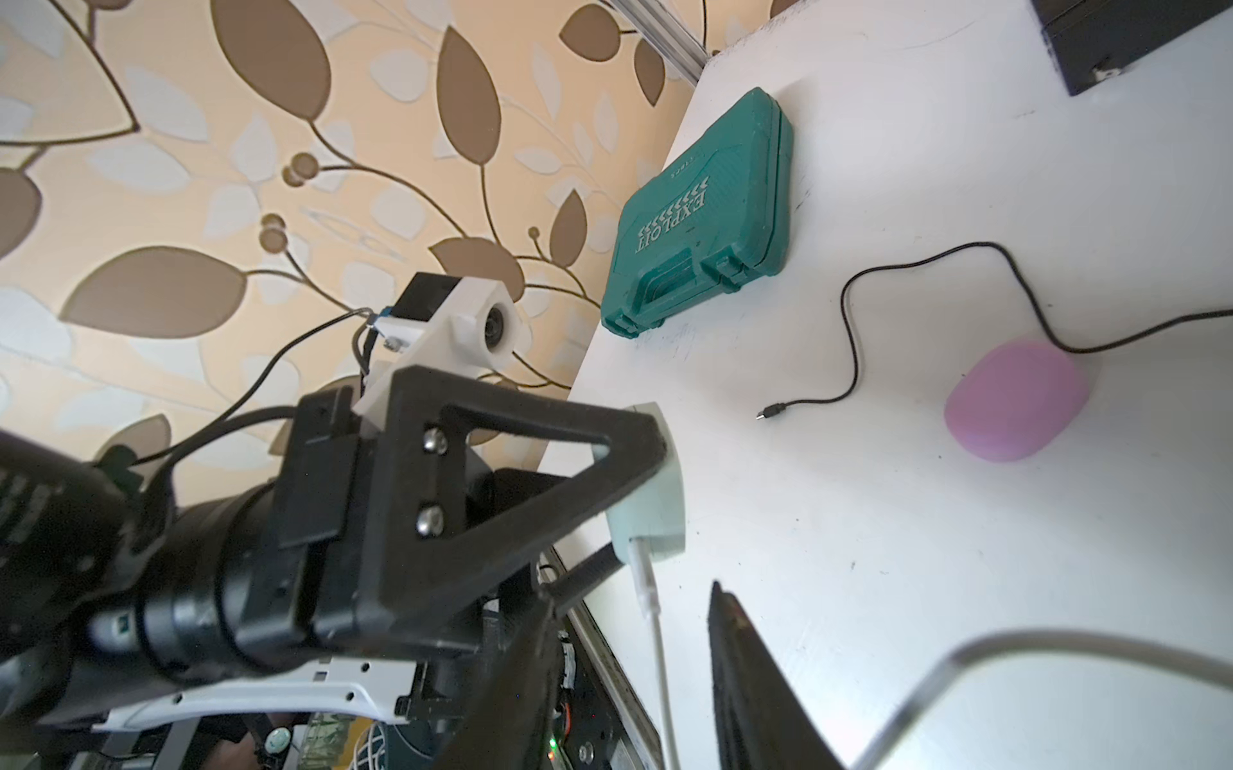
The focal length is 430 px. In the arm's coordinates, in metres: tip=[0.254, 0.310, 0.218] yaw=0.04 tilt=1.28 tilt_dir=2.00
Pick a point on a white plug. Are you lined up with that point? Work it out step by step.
White plug: pixel (643, 575)
Going straight down, the gripper lands at: (986, 671)
Error right in the picture ≈ -0.023 m
Error up in the picture ≈ 0.017 m
Picture right, in the arm's axes = (cos(yaw), sin(yaw)) = (cos(0.04), sin(0.04)) = (0.999, 0.040)
Picture up, in the arm's axes = (-sin(yaw), cos(yaw)) = (-0.040, 0.999)
Move = error right × picture right + error up × picture up = -0.023 × (0.999, 0.040) + 0.017 × (-0.040, 0.999) = (-0.024, 0.016) m
Target = tip + move = (0.254, 0.310) + (-0.024, 0.016) = (0.230, 0.326) m
Distance to move = √((-0.024)² + 0.016²) = 0.029 m
Lined up (within 0.02 m)? 0.029 ≥ 0.02, so no
